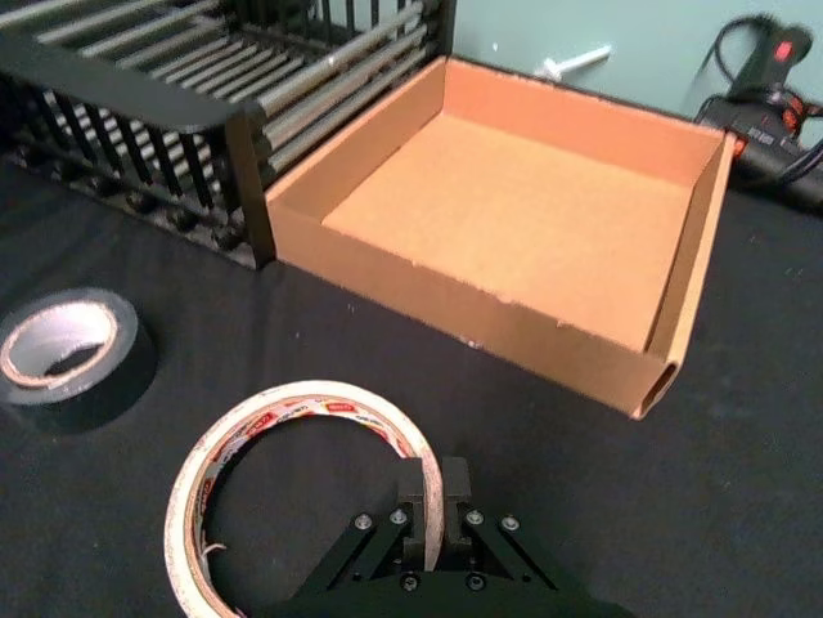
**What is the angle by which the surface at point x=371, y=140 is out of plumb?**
approx. 1 deg

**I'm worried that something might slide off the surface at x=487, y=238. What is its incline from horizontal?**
approx. 0 deg

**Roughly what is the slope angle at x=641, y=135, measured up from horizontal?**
approx. 86 deg

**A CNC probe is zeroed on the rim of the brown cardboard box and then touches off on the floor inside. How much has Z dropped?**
approx. 3.7 centimetres

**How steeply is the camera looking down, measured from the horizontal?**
approx. 48 deg

